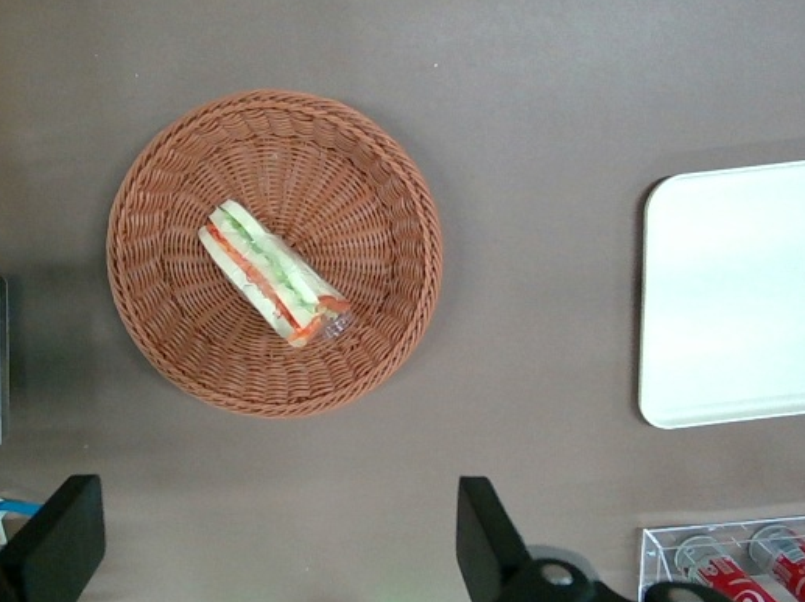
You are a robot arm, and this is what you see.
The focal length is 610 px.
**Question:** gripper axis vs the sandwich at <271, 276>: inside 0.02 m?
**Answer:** no

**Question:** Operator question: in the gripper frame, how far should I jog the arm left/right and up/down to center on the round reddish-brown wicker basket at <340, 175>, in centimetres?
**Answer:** The alignment correction needed for the round reddish-brown wicker basket at <340, 175> in the gripper's frame is 2.4 cm to the right and 9.3 cm up.

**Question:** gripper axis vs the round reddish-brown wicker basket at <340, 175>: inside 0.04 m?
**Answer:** no

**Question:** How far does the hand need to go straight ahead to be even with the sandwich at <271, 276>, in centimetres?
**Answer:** The forward distance from the fingertips along the gripper's pointing direction to the sandwich at <271, 276> is 33.1 cm.

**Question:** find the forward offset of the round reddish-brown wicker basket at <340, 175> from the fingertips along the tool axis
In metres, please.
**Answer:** The forward offset of the round reddish-brown wicker basket at <340, 175> from the gripper's fingertips along the tool axis is 0.405 m.

